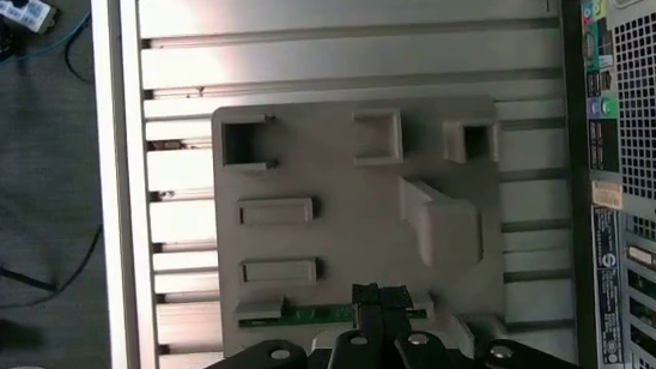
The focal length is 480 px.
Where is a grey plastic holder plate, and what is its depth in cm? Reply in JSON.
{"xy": [321, 211], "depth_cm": 36.1}
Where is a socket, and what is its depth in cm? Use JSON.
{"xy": [36, 16], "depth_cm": 115.9}
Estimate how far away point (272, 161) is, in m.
0.358
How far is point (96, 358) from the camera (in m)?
1.187
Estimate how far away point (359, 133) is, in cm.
36.1
